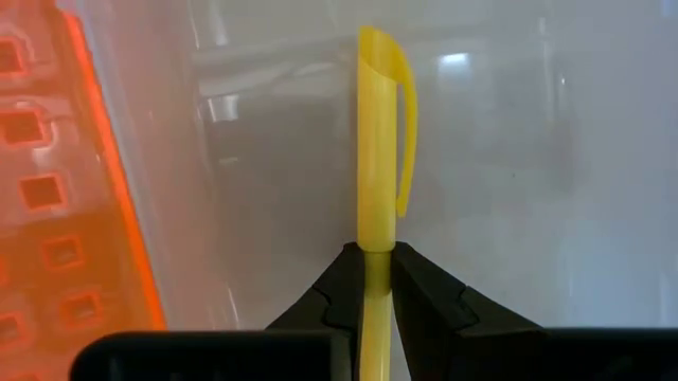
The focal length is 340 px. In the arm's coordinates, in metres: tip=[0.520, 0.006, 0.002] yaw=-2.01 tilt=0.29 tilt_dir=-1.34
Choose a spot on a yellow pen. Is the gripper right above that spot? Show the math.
Yellow pen: at (377, 138)
Going straight down, the gripper lands at: (373, 254)
Offset right in the picture ≈ -0.002 m
Offset up in the picture ≈ 0.037 m
Picture right, in the arm's axes = (cos(yaw), sin(yaw)) = (cos(-2.01), sin(-2.01)) = (-0.425, -0.905)
Picture up, in the arm's axes = (-sin(yaw), cos(yaw)) = (0.905, -0.425)
Move = offset right × picture right + offset up × picture up = -0.002 × (-0.425, -0.905) + 0.037 × (0.905, -0.425) = (0.034, -0.014) m
New position = tip + move = (0.520, 0.006) + (0.034, -0.014) = (0.554, -0.008) m
Distance to move = √(0.034² + (-0.014)²) = 0.037 m
Lined up (within 0.02 m)? 0.037 ≥ 0.02, so no
